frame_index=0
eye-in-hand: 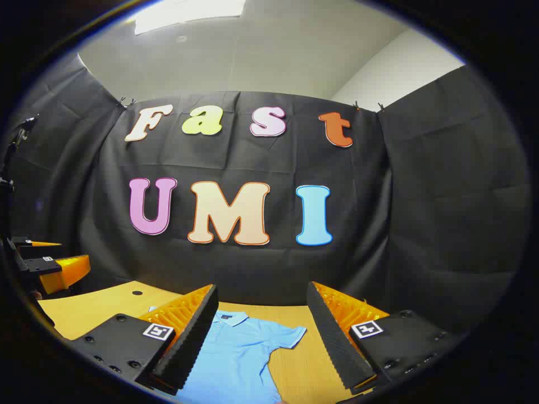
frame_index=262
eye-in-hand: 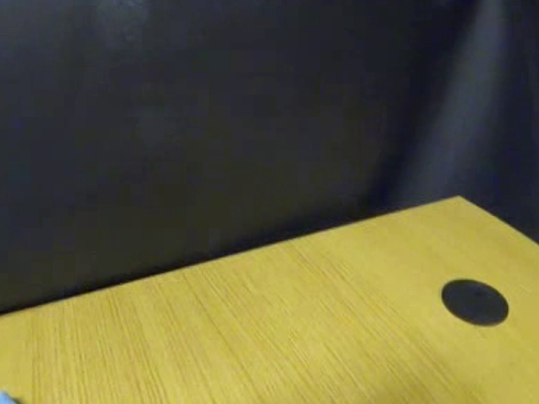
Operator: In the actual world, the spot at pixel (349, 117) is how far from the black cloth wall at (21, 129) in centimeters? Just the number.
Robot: 27.2
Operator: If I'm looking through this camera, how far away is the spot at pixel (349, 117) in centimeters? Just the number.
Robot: 39.6
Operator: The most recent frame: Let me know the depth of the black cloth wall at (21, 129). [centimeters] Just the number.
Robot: 24.3
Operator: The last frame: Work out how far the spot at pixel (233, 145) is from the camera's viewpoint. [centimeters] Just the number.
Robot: 33.5
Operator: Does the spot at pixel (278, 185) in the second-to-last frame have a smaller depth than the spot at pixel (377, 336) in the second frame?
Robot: No
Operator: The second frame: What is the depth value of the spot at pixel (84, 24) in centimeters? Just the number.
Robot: 24.5
